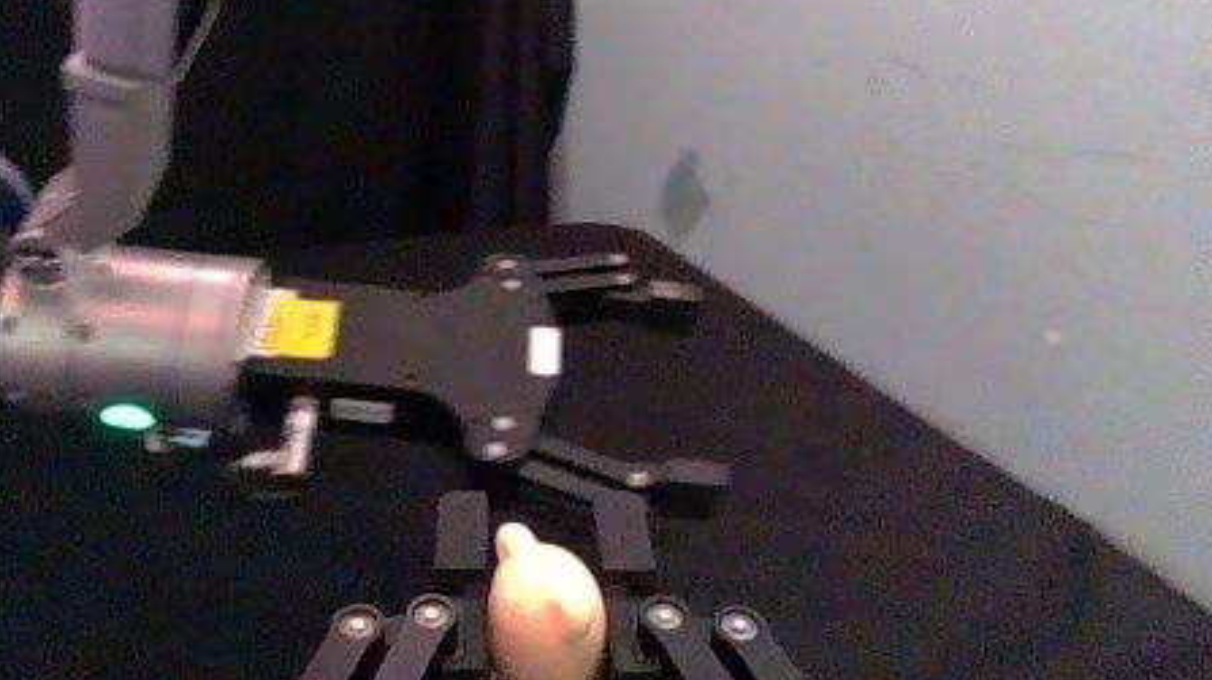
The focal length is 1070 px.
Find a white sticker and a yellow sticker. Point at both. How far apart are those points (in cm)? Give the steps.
White sticker: pixel (546, 337), depth ≈ 34.4 cm
Yellow sticker: pixel (299, 329), depth ≈ 33.9 cm
Difference across the image ≈ 7.8 cm
Depth difference = 34.4 − 33.9 = 0.5 cm
Distance = √(difference across the image² + depth difference²) = √(7.8² + 0.5²) = 7.8 cm
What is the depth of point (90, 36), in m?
0.255
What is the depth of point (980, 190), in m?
0.534
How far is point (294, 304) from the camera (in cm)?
34.5
